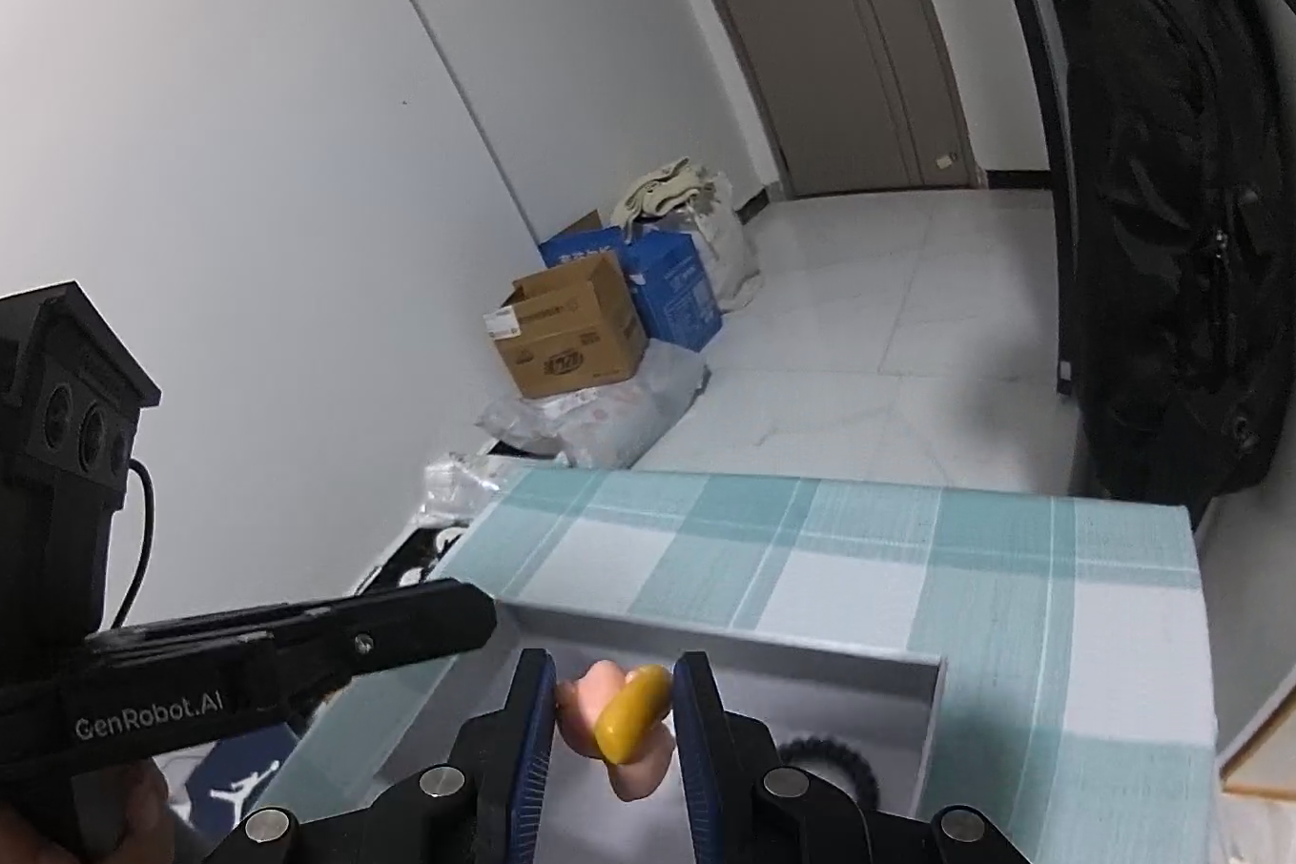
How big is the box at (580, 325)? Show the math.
Actual span ≈ 28.9 cm
Endpoints: (500, 355), (634, 306)
Apparent span = √((634 - 500)² + (355 - 306)²) = 143 px
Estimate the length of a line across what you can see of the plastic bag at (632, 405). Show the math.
Actual span ≈ 41.2 cm
Endpoints: (521, 450), (704, 378)
Apparent span = √((704 - 521)² + (450 - 378)²) = 197 px
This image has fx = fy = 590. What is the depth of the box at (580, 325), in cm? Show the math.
Distance = focal length × actual span / apparent span = 590 × 28.9 / 143 = 119.2 cm
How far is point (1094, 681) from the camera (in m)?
0.16
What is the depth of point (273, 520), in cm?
91.1
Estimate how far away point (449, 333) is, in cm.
114.6
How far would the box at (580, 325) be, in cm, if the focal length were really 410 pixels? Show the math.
Distance = focal length × actual span / apparent span = 410 × 28.9 / 143 = 82.9 cm
